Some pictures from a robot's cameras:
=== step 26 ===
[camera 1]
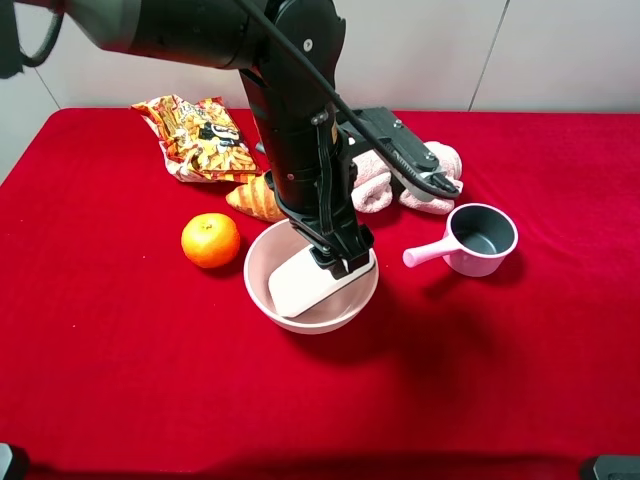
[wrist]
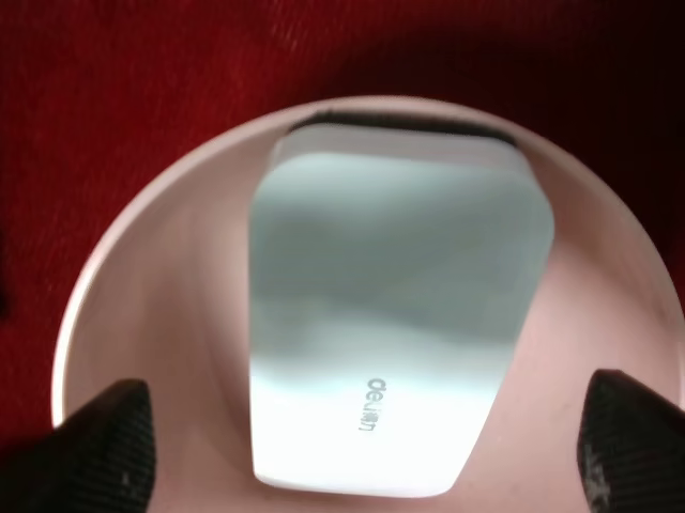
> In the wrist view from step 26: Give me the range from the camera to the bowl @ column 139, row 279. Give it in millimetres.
171 mm
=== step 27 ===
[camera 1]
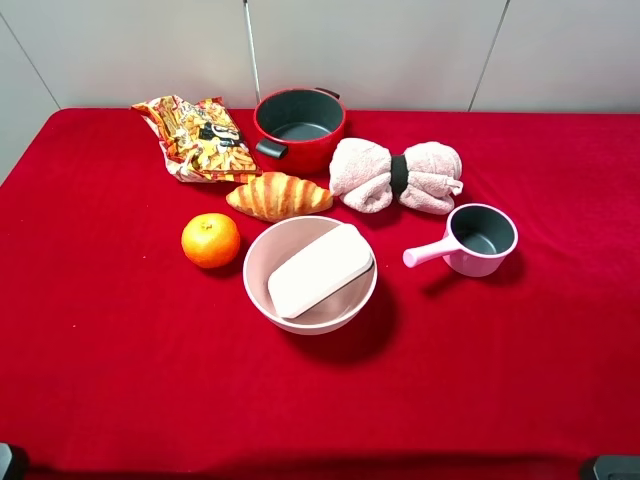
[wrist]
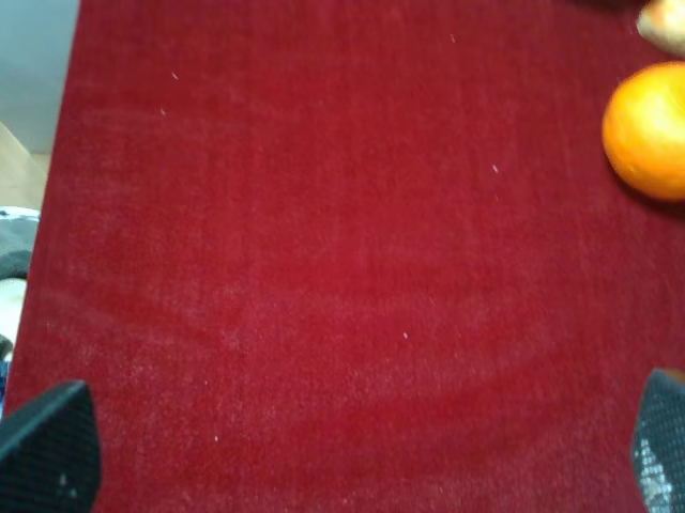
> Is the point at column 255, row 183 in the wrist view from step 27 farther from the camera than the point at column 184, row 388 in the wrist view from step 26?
yes
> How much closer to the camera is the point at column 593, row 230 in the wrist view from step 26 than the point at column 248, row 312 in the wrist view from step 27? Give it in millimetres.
197 mm
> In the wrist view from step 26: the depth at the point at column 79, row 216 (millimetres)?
215 mm
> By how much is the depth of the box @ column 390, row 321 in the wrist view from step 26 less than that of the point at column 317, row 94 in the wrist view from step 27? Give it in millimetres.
259 mm
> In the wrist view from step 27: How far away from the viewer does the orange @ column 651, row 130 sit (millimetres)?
357 mm
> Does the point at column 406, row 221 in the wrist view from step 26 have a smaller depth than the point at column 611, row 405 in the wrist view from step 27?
yes
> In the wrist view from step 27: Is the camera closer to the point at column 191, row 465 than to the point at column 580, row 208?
yes
